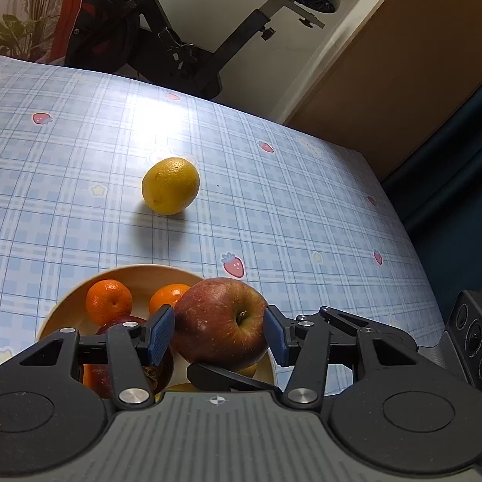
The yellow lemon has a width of 57 mm.
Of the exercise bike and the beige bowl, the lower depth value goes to the beige bowl.
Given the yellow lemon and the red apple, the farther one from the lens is the yellow lemon.
